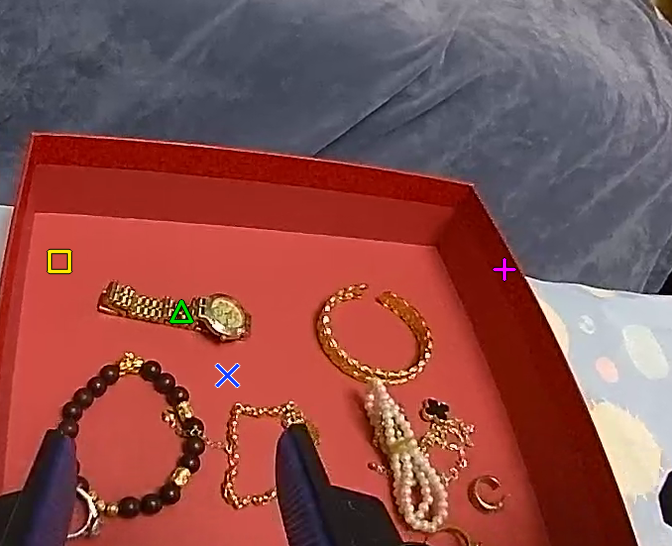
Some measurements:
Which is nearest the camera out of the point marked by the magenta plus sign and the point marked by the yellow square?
The point marked by the yellow square

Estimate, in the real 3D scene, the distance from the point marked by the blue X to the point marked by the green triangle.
0.037 meters

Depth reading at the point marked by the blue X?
0.259 meters

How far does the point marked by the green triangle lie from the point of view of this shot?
0.270 meters

